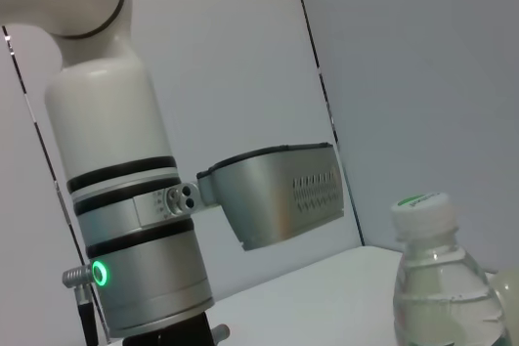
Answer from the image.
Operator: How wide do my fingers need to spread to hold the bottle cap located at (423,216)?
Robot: approximately 1.2 in
